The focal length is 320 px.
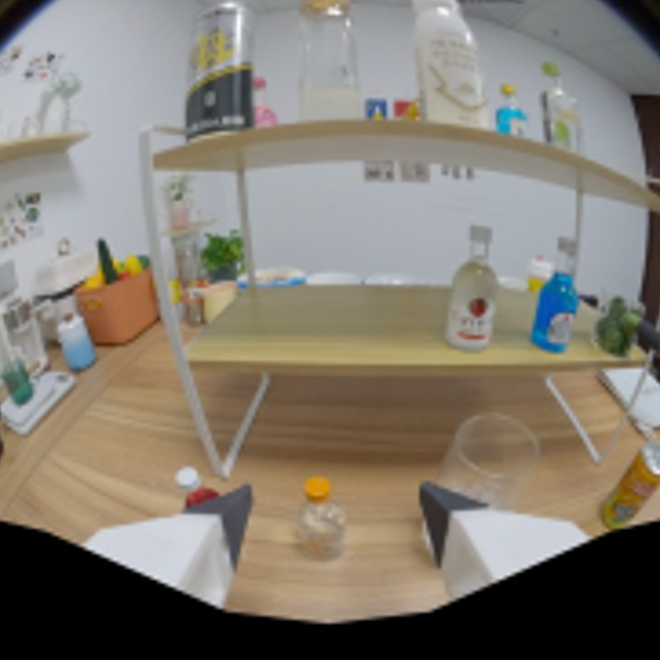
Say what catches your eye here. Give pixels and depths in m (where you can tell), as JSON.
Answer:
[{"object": "dark-labelled container", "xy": [216, 71]}, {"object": "clear glass cup", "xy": [490, 450]}, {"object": "white jug", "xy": [446, 60]}, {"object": "yellow can", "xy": [636, 486]}, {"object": "small red-capped bottle", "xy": [195, 483], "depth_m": 0.204}, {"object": "blue bottle", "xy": [552, 311], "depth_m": 0.220}]

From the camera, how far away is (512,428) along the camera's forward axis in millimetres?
193

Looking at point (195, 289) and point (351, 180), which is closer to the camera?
point (195, 289)

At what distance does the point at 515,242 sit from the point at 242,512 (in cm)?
227.4

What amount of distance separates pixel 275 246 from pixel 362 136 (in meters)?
1.941

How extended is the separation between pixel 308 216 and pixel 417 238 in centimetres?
70.9

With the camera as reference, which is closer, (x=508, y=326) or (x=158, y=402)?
(x=508, y=326)

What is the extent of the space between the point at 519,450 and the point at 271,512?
0.776ft

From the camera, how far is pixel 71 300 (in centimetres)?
57.9

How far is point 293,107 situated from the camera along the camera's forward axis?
1.640 metres

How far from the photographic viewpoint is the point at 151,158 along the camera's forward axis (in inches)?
6.97

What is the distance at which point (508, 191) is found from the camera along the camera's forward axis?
1712mm

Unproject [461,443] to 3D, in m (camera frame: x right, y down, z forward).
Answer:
(0.095, 0.081, 0.206)

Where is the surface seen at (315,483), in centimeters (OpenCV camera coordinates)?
(-1.0, 10.6, 20.3)

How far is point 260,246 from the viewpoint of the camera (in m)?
2.038

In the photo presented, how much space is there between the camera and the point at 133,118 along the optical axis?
91.2cm

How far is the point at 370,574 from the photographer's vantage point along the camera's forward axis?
0.212 metres

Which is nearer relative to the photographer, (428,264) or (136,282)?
(136,282)
